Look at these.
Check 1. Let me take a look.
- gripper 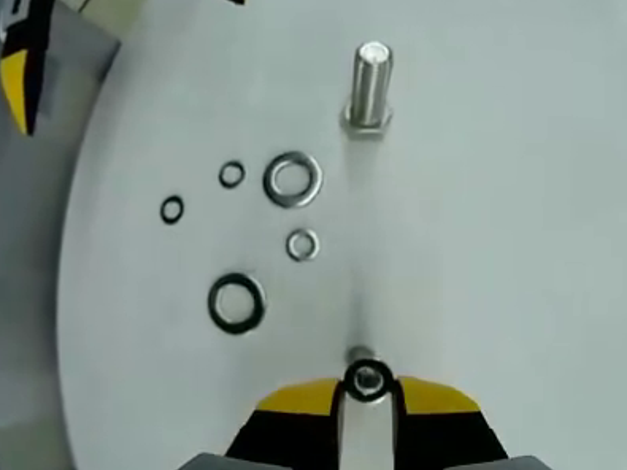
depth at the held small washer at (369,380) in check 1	12.4 centimetres
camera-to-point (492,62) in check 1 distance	21.6 centimetres
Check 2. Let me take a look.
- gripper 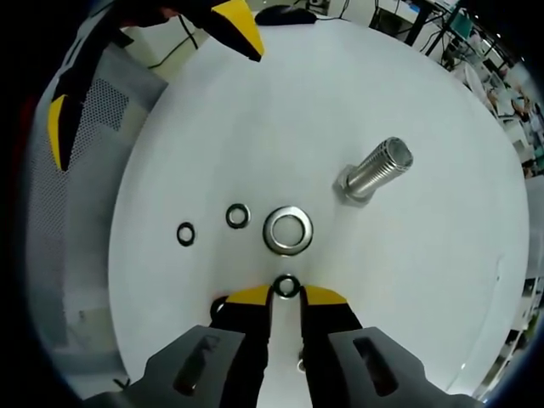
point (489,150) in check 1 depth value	19.9 centimetres
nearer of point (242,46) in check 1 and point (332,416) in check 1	point (332,416) in check 1
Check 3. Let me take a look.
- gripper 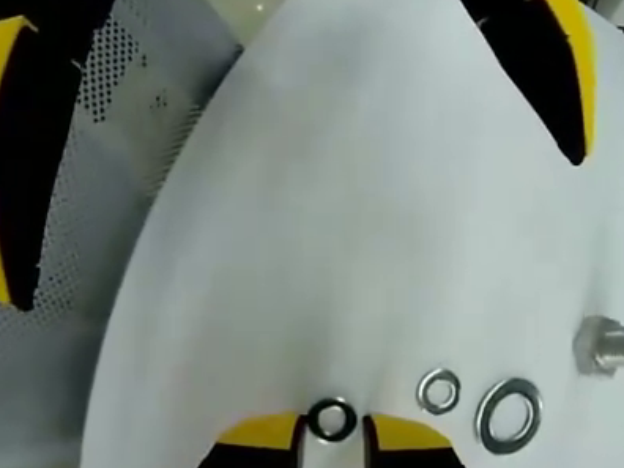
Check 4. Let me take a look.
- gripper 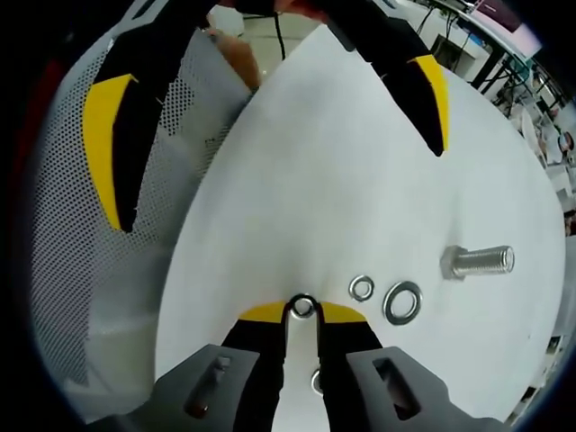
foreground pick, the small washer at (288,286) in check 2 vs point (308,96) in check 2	the small washer at (288,286) in check 2
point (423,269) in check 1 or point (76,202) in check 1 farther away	point (76,202) in check 1
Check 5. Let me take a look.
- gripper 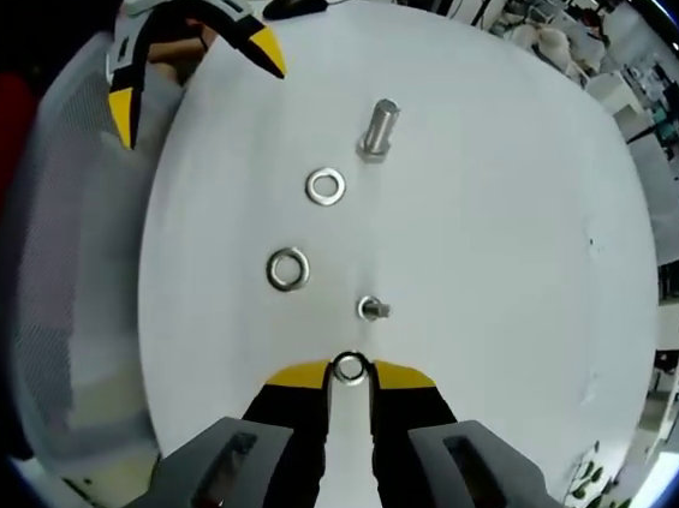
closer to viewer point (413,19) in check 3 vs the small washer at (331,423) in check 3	the small washer at (331,423) in check 3
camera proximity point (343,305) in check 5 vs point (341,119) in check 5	point (343,305) in check 5
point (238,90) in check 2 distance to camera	15.7 centimetres
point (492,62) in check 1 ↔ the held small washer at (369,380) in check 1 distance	24.8 centimetres
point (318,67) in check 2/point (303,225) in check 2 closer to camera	point (303,225) in check 2
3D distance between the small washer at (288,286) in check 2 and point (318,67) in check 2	23.1 centimetres
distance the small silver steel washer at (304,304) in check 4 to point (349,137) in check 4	14.2 centimetres
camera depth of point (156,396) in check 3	12.2 centimetres
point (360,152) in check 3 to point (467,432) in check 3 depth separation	4.2 centimetres
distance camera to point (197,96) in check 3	16.9 centimetres
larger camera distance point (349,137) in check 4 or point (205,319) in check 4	point (349,137) in check 4
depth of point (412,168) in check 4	14.6 centimetres
